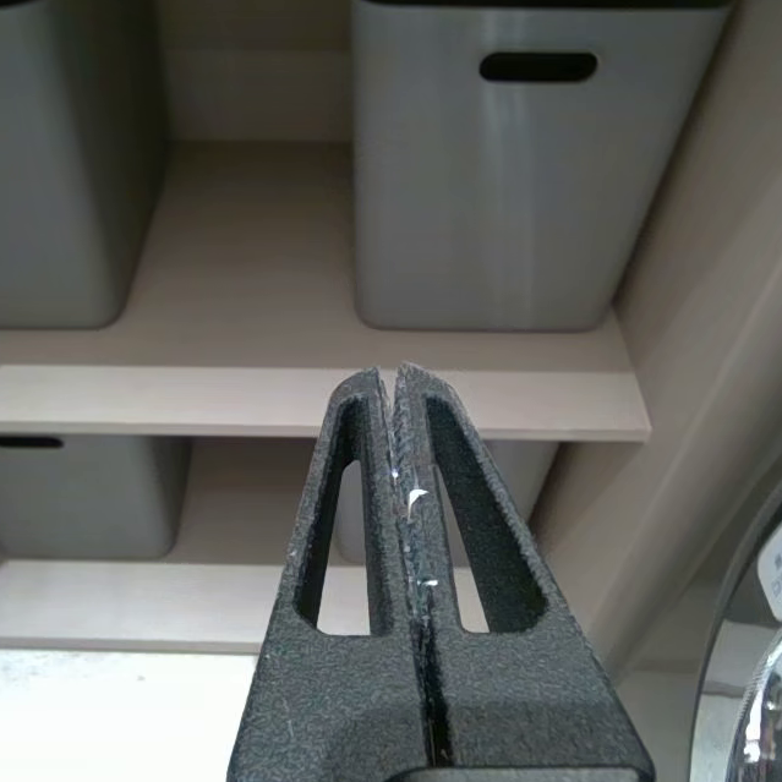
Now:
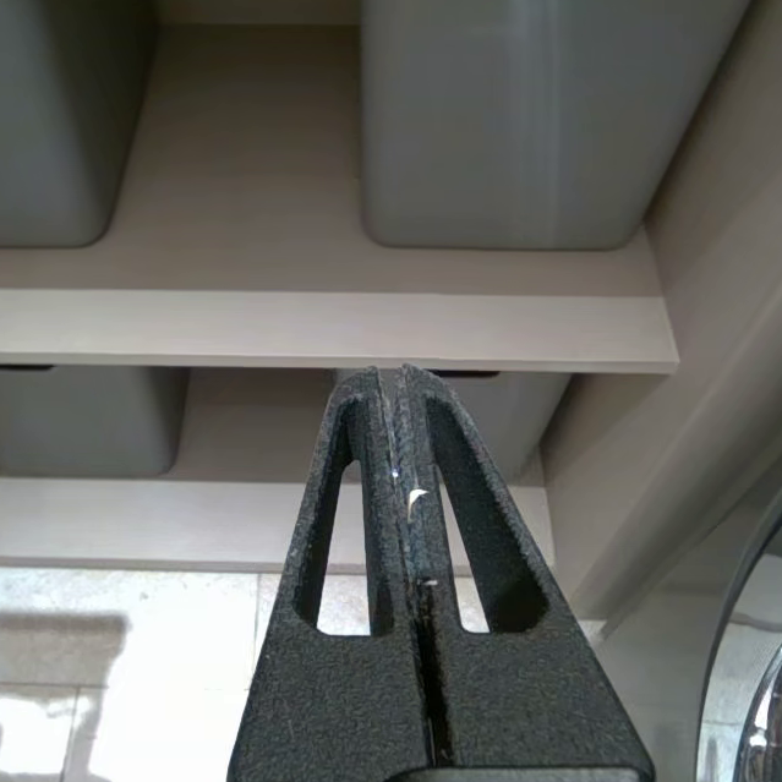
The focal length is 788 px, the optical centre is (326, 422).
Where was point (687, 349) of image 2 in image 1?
[657, 418]
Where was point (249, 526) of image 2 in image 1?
[245, 607]
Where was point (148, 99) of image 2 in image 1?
[160, 202]
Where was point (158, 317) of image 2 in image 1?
[166, 391]
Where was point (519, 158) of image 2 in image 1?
[496, 245]
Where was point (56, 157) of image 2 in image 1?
[79, 245]
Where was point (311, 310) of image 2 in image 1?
[309, 384]
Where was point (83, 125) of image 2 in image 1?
[104, 218]
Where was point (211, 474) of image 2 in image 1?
[210, 556]
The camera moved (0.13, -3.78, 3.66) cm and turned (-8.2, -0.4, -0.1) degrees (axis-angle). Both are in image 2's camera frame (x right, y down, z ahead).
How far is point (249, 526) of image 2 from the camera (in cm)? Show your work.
Same point in image 1: (245, 607)
Lens distortion: small
Corrected for the turn = (245, 607) rotated by (8.2, 0.4, 0.1) degrees = (252, 491)
Parallax in y = 491 - 526 = -35 px
Pixels from centre = 491 - 422 = 69 px
Depth = (focal length * move down - pixels from centre * move ahead) / parallax = (788 * (-3.78) - 69 * 3.66) / (-35) = (-2978.64 - 252.54) / (-35) = -3231.18 / (-35) = 92.3 cm
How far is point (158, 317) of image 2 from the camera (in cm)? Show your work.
Same point in image 1: (166, 391)
Lens distortion: small
Corrected for the turn = (166, 391) rotated by (8.2, 0.4, 0.1) degrees = (169, 276)
Parallax in y = 276 - 317 = -41 px
Pixels from centre = 276 - 422 = -146 px
Depth = (focal length * move down - pixels from centre * move ahead) / parallax = (788 * (-3.78) - (-146) * 3.66) / (-41) = (-2978.64 - (-534.36)) / (-41) = -2444.28 / (-41) = 59.6 cm
